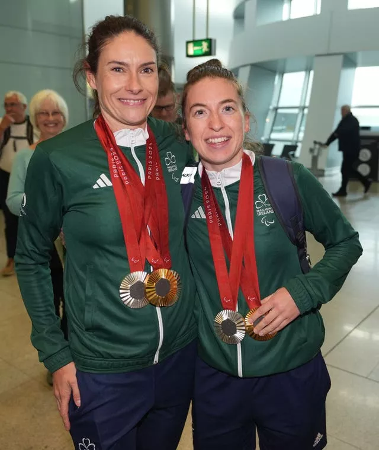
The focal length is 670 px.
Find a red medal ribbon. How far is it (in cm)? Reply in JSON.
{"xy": [140, 202], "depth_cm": 166.5}
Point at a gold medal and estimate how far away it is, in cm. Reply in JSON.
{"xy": [163, 287], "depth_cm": 163.3}
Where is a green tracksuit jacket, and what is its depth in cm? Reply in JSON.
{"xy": [97, 255], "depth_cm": 162.0}
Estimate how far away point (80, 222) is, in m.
1.61
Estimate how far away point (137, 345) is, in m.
1.64
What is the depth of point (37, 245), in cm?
163.6
